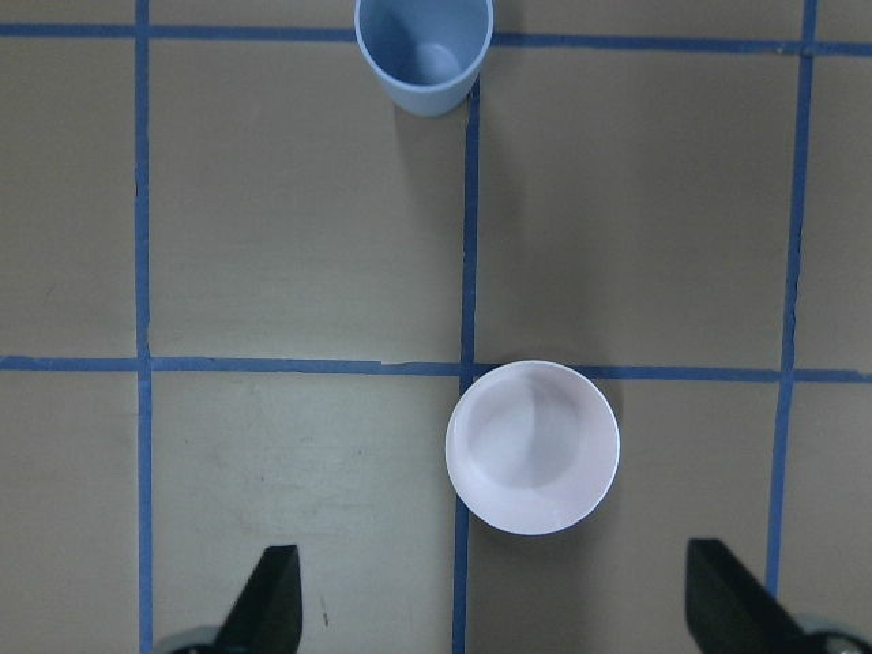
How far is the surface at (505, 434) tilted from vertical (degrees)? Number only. 89
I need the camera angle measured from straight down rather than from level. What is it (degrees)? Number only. 4
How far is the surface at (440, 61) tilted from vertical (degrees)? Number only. 87
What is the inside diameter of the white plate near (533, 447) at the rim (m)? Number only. 0.109
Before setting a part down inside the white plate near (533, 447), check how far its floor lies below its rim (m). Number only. 0.042
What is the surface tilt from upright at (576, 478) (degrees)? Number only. 22
